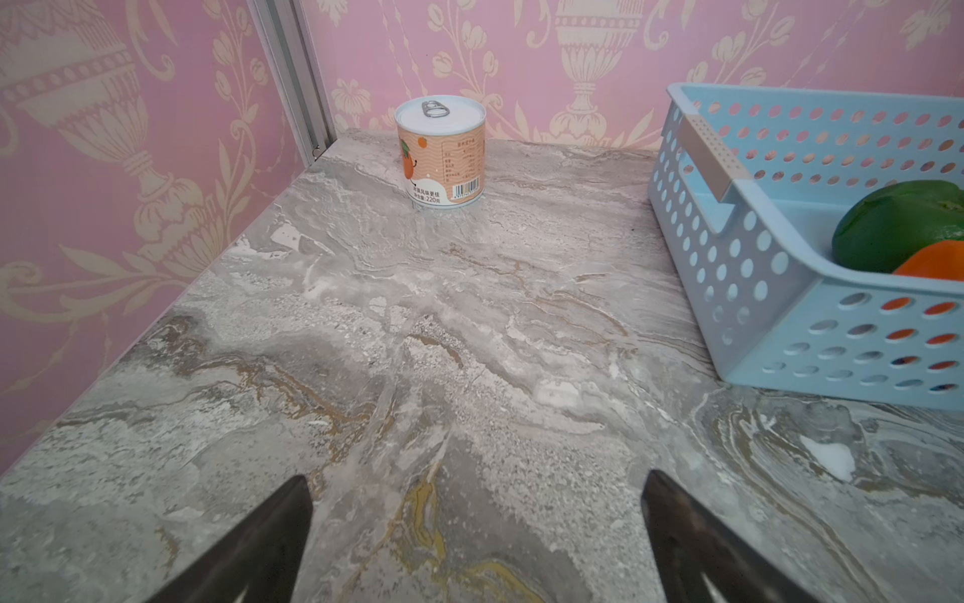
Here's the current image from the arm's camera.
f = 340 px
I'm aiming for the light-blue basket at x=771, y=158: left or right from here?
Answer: right
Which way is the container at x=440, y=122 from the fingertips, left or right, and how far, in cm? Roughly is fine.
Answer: 3 cm left
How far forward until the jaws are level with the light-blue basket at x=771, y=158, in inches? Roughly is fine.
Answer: around 9 in
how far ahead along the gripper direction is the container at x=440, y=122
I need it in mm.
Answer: around 240 mm
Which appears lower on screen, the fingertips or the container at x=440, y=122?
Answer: the fingertips
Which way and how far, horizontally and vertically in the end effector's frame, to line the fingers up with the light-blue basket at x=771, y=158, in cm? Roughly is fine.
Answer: 25 cm right, then 6 cm up
